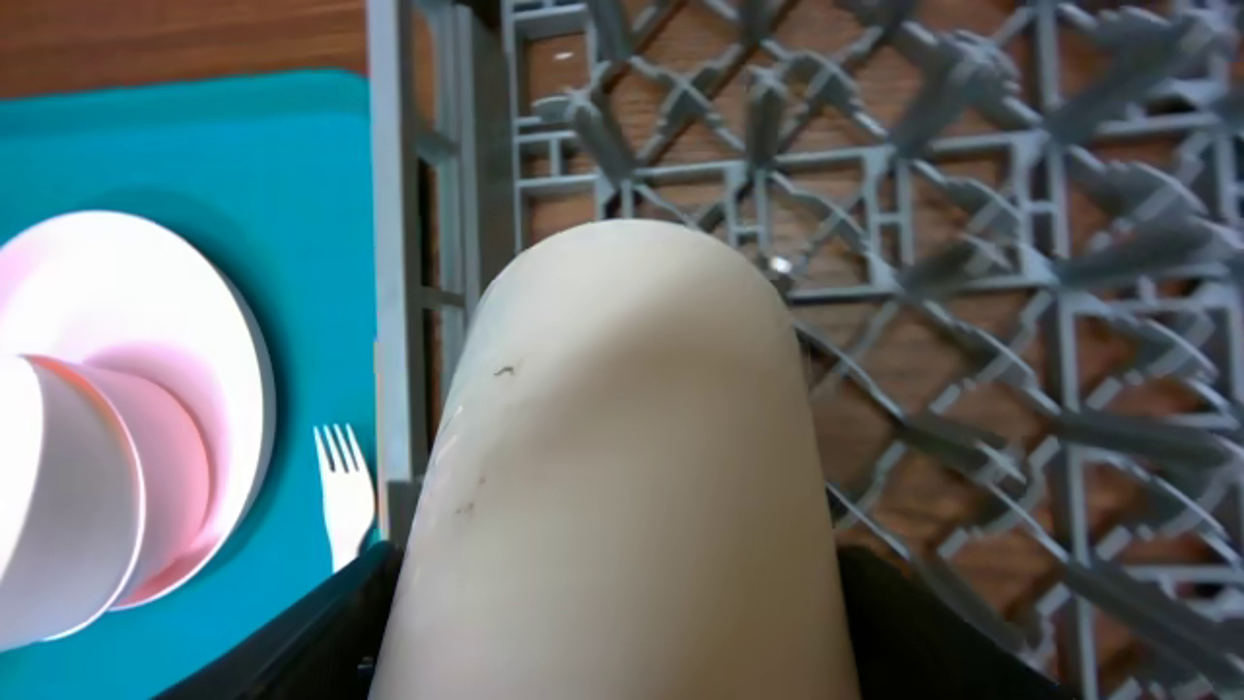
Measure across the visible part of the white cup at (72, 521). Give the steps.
True span ≈ 9.8 cm
Edges: (72, 376), (72, 630)
Span in pixels = 630 - 376 = 254 px
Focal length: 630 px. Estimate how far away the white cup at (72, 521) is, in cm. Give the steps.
Depth = focal length × true span / span in pixels = 630 × 9.8 / 254 = 24.3 cm
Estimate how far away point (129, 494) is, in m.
0.24
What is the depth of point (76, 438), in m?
0.23
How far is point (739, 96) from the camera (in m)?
0.25
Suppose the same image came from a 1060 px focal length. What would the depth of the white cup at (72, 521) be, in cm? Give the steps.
Depth = focal length × true span / span in pixels = 1060 × 9.8 / 254 = 40.9 cm
